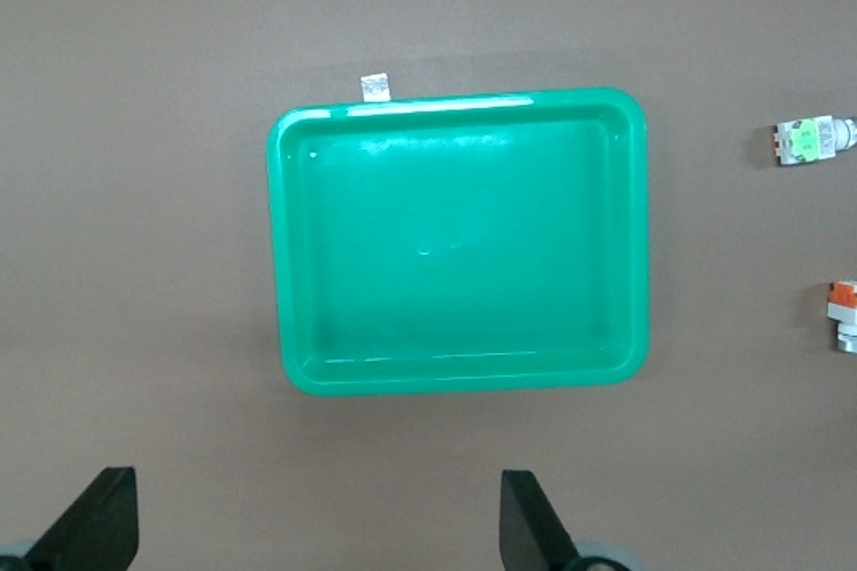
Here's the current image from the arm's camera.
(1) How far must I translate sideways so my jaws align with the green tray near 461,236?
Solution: 105mm right
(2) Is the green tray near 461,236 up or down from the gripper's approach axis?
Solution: up
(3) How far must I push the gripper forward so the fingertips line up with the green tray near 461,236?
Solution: 417mm
